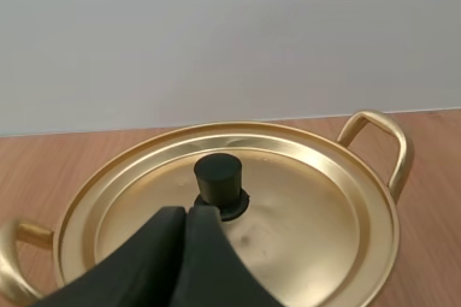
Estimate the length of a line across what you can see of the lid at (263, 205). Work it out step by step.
Actual span ≈ 16.7 cm
Edge pixels: (94, 174), (397, 230)
Span in the image = √((397 - 94)² + (230 - 174)²) = 308 px
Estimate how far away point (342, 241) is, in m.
0.221
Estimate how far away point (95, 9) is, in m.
0.386
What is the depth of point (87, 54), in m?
0.406
